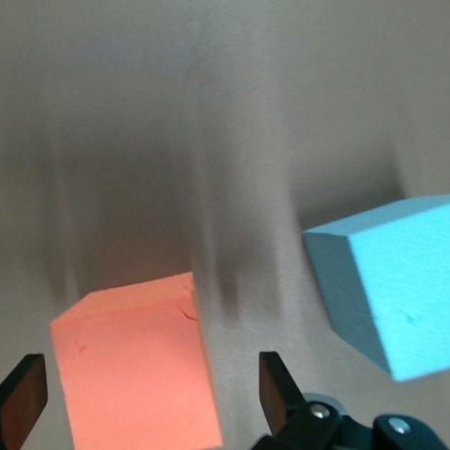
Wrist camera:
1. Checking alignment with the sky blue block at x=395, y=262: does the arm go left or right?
Hmm, right.
